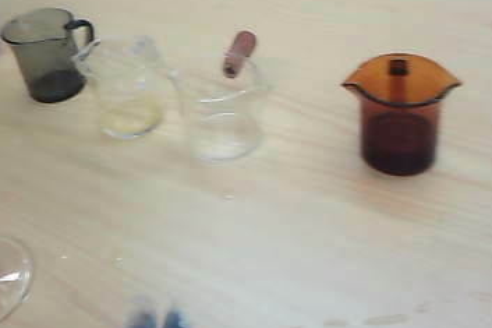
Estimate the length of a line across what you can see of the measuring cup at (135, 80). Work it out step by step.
True size ≈ 5.8 cm
Opposite edges: (95, 97), (159, 71)
Size in the image = √((159 − 95)² + (97 − 71)²) = 69 px
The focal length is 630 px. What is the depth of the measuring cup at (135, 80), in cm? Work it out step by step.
Depth = focal length × true size ÷ size in the image = 630 × 5.8 ÷ 69 = 53.0 cm
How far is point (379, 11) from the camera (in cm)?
59.4
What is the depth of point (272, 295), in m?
0.35
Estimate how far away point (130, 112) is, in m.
0.51
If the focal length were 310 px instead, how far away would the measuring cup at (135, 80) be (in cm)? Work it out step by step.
Depth = focal length × true size ÷ size in the image = 310 × 5.8 ÷ 69 = 26.1 cm
